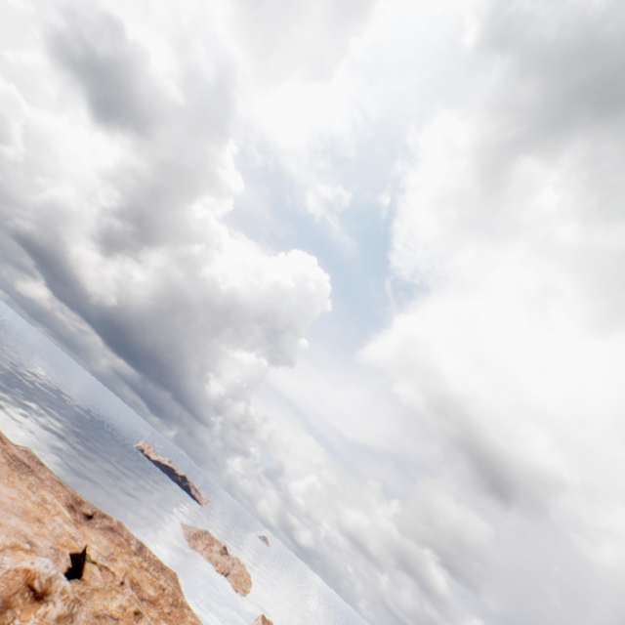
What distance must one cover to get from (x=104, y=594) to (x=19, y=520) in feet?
27.9

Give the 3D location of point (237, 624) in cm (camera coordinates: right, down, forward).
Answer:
(-1656, 6914, 6925)

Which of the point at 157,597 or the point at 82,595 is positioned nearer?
the point at 82,595

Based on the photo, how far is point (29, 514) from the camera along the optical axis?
2505 centimetres

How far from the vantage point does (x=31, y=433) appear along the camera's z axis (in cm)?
7194

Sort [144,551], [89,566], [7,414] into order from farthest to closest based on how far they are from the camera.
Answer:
[7,414] → [144,551] → [89,566]

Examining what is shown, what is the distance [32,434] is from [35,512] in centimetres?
6291

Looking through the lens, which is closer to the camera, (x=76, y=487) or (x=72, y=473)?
(x=76, y=487)

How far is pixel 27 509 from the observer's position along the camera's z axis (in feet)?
82.8

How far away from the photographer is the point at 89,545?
33656mm

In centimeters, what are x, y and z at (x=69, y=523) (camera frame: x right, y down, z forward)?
(-2294, 1999, 2955)

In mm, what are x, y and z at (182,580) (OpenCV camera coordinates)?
(-27769, 57098, 66562)

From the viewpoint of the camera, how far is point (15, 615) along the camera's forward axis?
16.6 m

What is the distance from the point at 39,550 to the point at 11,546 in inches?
123

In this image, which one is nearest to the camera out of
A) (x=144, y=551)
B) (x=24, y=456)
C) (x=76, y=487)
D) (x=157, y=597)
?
(x=24, y=456)

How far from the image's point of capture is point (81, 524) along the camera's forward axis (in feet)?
116

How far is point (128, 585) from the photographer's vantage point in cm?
3450

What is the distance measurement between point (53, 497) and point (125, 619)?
15.7m

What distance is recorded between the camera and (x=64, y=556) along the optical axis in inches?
978

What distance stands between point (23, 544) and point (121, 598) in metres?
7.91

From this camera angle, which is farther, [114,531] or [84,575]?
[114,531]

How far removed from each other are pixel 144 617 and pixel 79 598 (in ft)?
21.1

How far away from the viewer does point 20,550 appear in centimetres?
2070
